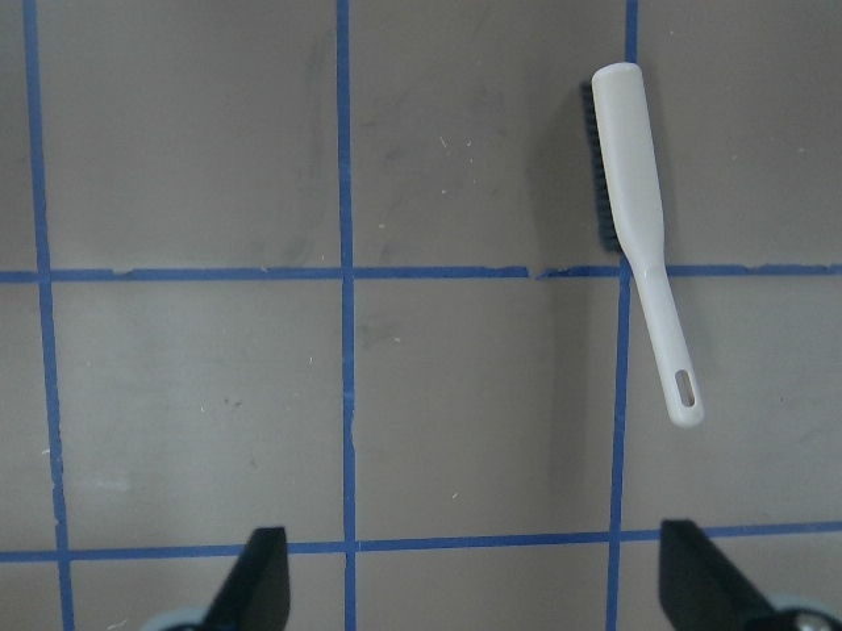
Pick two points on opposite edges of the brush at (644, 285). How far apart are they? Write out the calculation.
True span ~ 26.6 cm
Opposite edges: (604, 67), (669, 414)
Span in the image = sqrt((669 - 604)**2 + (414 - 67)**2) = 353 px
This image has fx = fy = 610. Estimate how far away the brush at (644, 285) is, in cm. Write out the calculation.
Depth = focal length * true span / span in the image = 610 * 26.6 / 353 = 46.0 cm
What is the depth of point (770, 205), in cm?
52.4
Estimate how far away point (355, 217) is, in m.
0.50
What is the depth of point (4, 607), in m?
0.52
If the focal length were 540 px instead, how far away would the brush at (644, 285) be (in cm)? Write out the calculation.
Depth = focal length * true span / span in the image = 540 * 26.6 / 353 = 40.7 cm
